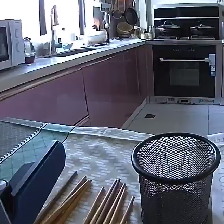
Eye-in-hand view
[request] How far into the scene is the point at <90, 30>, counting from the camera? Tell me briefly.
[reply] The camera is 2.33 m from the point at <90, 30>.
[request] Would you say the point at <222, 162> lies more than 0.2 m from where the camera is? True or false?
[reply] true
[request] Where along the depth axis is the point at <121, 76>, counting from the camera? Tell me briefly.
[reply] 1.84 m from the camera.
